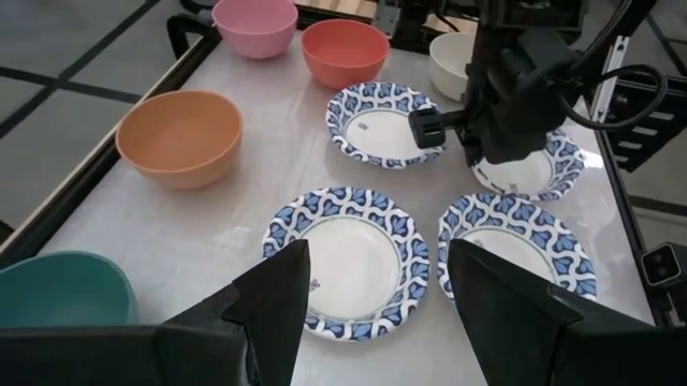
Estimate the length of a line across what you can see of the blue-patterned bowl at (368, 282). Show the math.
Real span ~ 18.7 cm
Edges: (310, 192), (392, 329)
Apparent span = sqrt((392 - 310)**2 + (329 - 192)**2) = 160 px
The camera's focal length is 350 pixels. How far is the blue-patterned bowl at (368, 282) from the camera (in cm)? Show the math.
Depth = focal length * real span / apparent span = 350 * 18.7 / 160 = 40.9 cm
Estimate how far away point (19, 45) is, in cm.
207.3
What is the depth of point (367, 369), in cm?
35.5
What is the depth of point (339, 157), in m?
0.54
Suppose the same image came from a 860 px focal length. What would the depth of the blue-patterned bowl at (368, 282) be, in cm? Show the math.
Depth = focal length * real span / apparent span = 860 * 18.7 / 160 = 100.5 cm
